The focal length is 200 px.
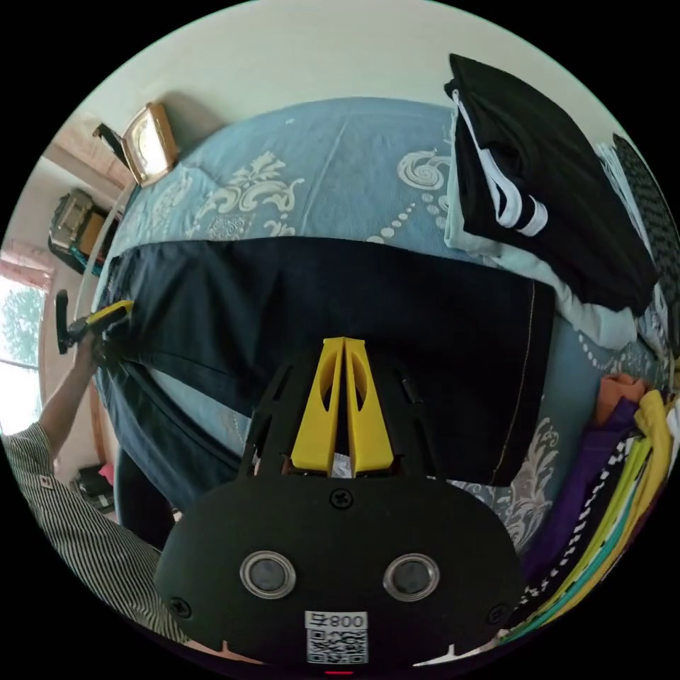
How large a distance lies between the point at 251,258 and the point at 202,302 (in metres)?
0.091

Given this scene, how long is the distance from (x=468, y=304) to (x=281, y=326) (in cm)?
18.3

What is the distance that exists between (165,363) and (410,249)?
376 mm

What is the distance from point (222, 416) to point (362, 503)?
0.755ft

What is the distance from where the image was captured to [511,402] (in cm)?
14.4

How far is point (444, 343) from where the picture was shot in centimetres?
16.2

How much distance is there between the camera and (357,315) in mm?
181

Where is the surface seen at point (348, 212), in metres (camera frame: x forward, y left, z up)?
(0.205, -0.006, 0.158)

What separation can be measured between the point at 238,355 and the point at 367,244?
0.184 metres

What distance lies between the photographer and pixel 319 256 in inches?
7.77

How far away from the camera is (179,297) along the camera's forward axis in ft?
0.792

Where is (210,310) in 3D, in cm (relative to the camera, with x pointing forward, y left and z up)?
(21.9, 17.0, 4.5)

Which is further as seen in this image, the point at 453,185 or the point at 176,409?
the point at 176,409

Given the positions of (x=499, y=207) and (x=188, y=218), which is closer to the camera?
(x=499, y=207)

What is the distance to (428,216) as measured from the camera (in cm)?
18.4

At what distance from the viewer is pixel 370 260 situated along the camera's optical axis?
18.6 centimetres

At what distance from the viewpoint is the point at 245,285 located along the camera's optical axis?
0.210 meters

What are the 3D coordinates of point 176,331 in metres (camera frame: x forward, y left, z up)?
(0.235, 0.250, 0.022)

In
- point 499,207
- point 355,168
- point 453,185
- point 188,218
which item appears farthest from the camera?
point 188,218

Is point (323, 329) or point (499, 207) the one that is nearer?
point (499, 207)

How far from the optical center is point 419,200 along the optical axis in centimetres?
18.8

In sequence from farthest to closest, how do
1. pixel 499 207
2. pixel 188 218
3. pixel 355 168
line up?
pixel 188 218 → pixel 355 168 → pixel 499 207

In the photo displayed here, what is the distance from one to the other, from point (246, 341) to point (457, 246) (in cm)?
24.0
